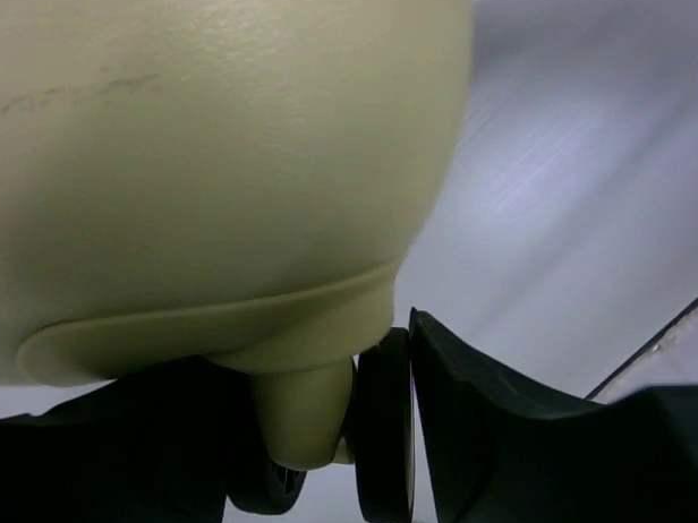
<question>Which of these is closer to the viewer: pixel (662, 117) or the black wheel near (385, 428)?</question>
<answer>The black wheel near (385, 428)</answer>
<question>Along the viewing direction, how far away is pixel (413, 288)?</question>
<answer>Approx. 31 centimetres</answer>
<question>is pixel (564, 204) closer than 40 centimetres to the camera</question>
<answer>Yes</answer>
<question>farther from camera: pixel (673, 60) or pixel (62, 20)?</question>
<answer>Pixel (673, 60)</answer>
<question>How far is pixel (214, 59) from where the picture was taken?</question>
<answer>Approx. 8 centimetres</answer>
